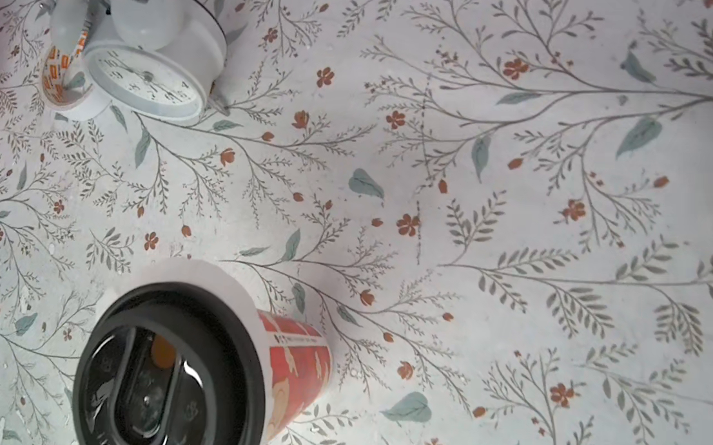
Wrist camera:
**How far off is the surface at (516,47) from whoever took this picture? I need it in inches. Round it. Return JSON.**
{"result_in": 14}

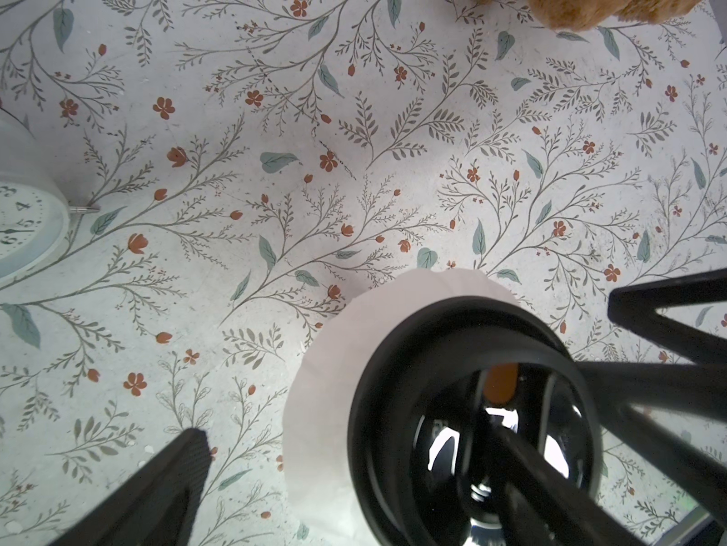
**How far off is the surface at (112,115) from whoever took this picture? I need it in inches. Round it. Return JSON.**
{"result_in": 9}

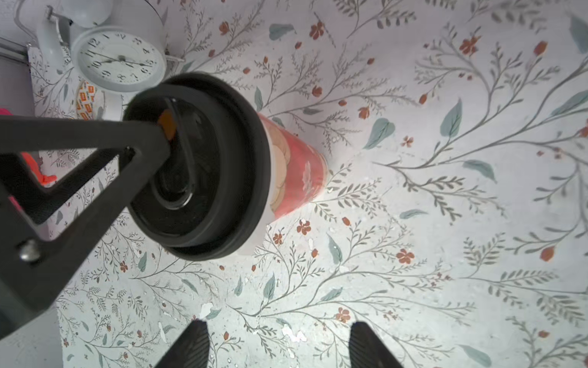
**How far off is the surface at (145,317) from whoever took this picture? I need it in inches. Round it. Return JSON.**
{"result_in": 15}

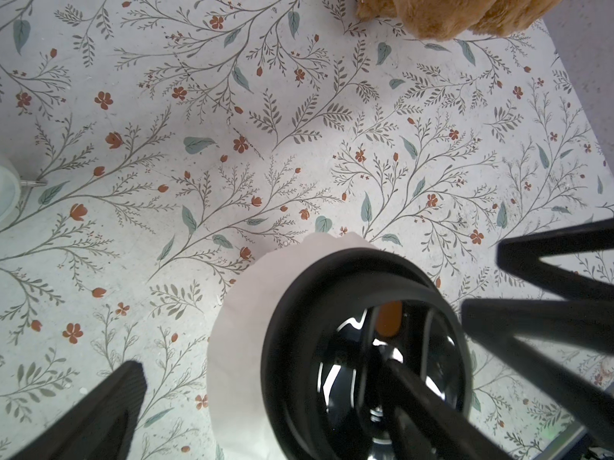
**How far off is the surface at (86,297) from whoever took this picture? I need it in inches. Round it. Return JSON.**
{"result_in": 8}

